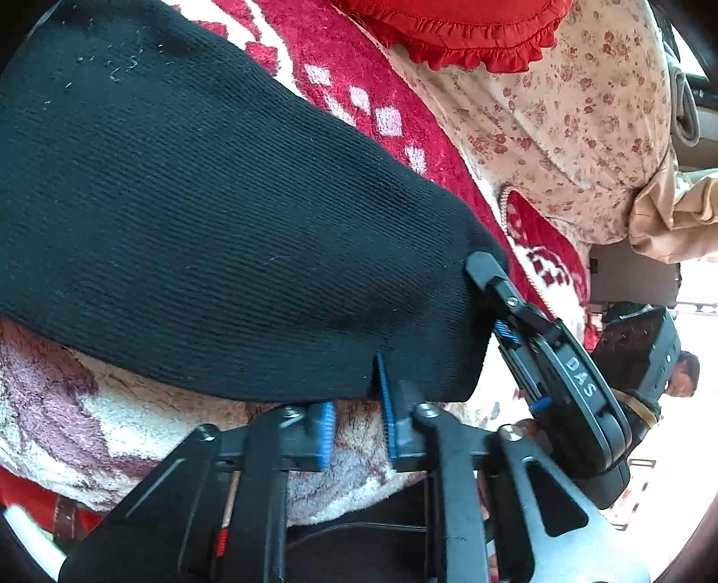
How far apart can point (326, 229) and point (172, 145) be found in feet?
0.20

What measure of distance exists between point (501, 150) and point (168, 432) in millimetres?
539

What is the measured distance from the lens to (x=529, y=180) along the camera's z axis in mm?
426

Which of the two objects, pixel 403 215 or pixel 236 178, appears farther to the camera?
pixel 403 215

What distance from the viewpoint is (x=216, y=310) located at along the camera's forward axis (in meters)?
0.08

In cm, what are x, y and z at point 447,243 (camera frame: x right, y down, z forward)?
(4.9, -2.8, 14.1)

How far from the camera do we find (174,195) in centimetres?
6.4

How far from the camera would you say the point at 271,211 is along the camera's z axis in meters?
0.09

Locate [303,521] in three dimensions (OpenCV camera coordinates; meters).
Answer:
(-0.033, 0.144, 0.130)

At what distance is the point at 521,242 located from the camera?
435mm

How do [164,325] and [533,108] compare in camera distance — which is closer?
[164,325]

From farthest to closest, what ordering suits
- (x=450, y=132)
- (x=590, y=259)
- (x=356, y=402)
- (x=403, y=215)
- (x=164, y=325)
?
1. (x=590, y=259)
2. (x=450, y=132)
3. (x=356, y=402)
4. (x=403, y=215)
5. (x=164, y=325)

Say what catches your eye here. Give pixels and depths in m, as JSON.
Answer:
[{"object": "black pants", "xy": [215, 233], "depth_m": 0.074}]

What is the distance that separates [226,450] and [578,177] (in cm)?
68.0

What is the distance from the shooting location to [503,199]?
423 mm

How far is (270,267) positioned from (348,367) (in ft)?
0.16

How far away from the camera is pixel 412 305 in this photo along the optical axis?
12.9 centimetres

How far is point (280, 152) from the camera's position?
0.285 feet
